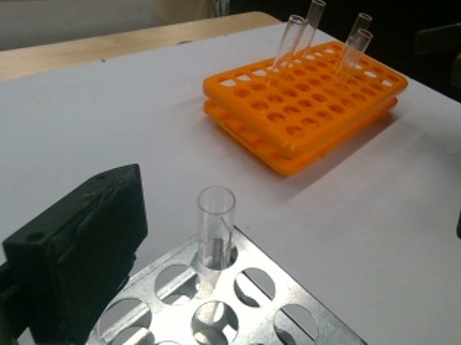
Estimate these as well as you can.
Input: Which one could be packed into the other's tight-fitting case, the orange rack at (294, 110) or the test tube at (217, 198)?
[A] the test tube
[B] the orange rack
Output: A
Input: In the horizontal range covered by the small tube at (296, 24) and the test tube at (217, 198), is the test tube at (217, 198) at the right or left end?
[A] right
[B] left
Output: B
Input: If you walked around to the far side and faced the camera, would the small tube at (296, 24) be on your right or left relative to the test tube at (217, 198)?
[A] right
[B] left
Output: B
Input: In a nearest-first ordering of the small tube at (296, 24) and the test tube at (217, 198) by distance from the camera, would placing the test tube at (217, 198) first be correct or wrong?
[A] wrong
[B] correct
Output: B
